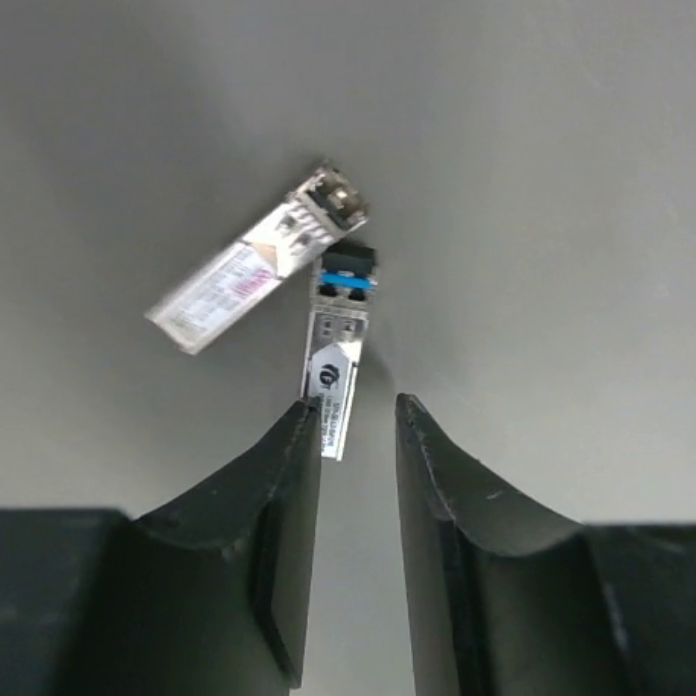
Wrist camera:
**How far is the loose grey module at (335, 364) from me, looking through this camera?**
Close to 14.6 cm.

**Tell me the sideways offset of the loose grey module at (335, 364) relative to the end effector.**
Roughly 0.5 cm to the left.

